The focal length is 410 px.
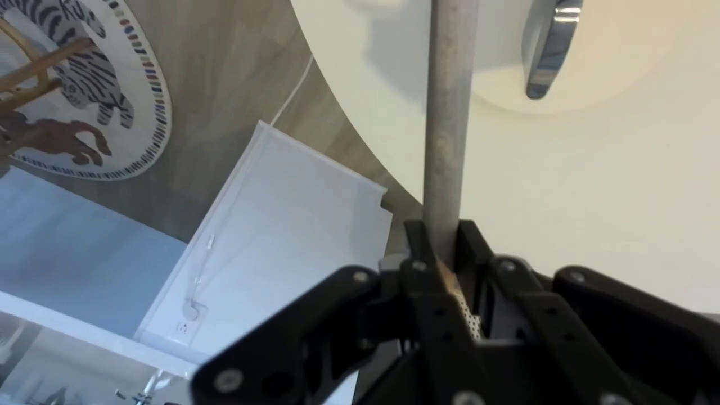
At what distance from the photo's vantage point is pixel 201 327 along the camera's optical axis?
3.598 ft

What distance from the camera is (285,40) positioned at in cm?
132.5

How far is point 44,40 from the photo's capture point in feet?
5.121

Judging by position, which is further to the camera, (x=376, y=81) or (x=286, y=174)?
(x=286, y=174)

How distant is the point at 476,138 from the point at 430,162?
1.236 feet

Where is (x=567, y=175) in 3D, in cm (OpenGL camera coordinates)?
(25.5, 3.5, -51.6)

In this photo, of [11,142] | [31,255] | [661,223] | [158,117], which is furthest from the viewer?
[31,255]

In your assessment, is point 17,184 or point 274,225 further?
point 17,184

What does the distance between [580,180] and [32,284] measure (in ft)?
8.033

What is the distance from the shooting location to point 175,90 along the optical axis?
1.593 metres

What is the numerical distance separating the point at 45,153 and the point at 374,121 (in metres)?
2.306

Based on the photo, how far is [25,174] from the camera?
2.282 m

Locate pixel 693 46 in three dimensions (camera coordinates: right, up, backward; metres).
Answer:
(0.304, 0.144, -0.380)

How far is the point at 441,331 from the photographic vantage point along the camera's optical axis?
0.297ft

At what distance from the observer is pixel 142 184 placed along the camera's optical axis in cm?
212.7

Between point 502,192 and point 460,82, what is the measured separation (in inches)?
17.68

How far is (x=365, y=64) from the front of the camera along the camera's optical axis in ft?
1.538

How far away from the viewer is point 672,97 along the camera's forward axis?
41.7cm

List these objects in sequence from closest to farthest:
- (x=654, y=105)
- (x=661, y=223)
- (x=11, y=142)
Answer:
1. (x=654, y=105)
2. (x=661, y=223)
3. (x=11, y=142)

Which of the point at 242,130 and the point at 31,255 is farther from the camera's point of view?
the point at 31,255

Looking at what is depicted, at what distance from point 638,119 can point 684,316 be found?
419 millimetres

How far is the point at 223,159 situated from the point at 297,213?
605 millimetres

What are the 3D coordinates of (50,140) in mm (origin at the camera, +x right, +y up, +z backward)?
(-1538, 309, -2030)
